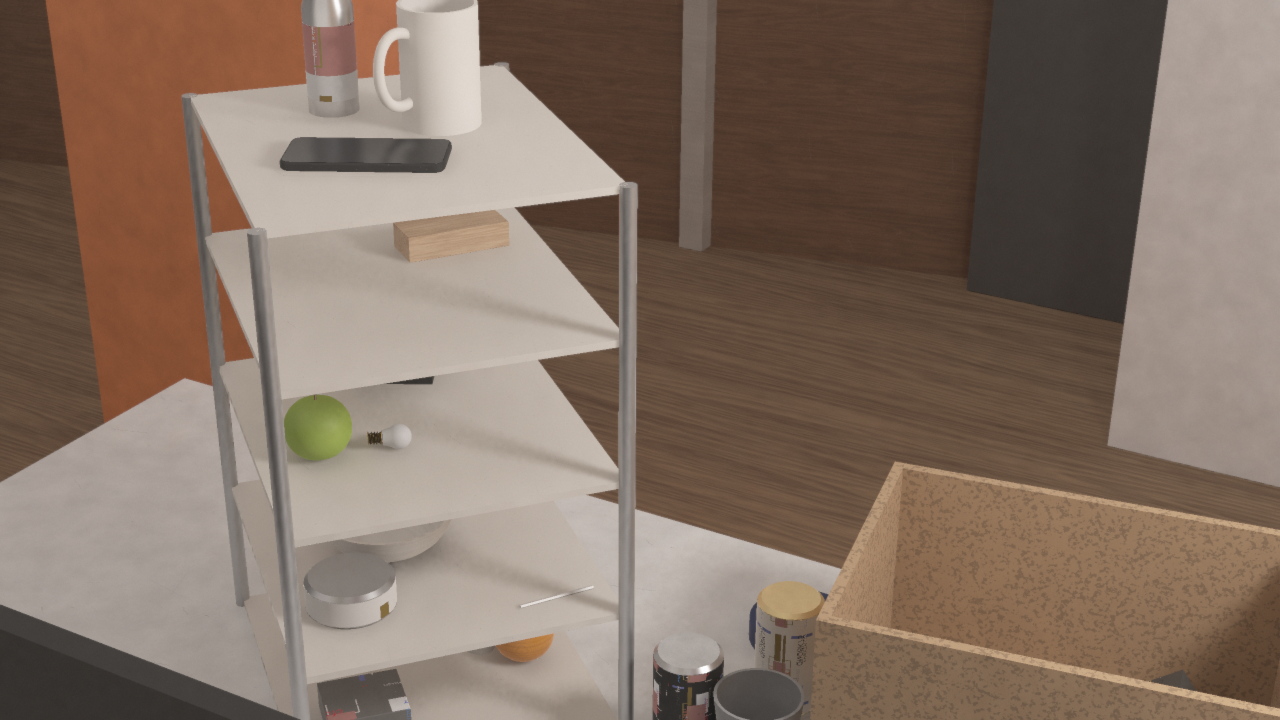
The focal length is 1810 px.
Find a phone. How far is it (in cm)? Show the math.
Pixel: (366, 155)
Opposite edges: (284, 153), (448, 156)
Size in the image = √((448 - 284)² + (156 - 153)²) = 164 px
Actual size ≈ 14.0 cm
Depth = focal length · actual size / size in the image = 1810 · 14.0 / 164 = 154.5 cm
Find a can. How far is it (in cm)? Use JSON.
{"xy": [350, 590], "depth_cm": 165.8}
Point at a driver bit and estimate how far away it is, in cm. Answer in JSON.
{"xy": [556, 596], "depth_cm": 171.0}
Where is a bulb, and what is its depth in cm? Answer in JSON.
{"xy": [391, 436], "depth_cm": 166.7}
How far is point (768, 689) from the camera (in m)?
1.69
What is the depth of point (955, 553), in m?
1.82
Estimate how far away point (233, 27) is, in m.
2.63
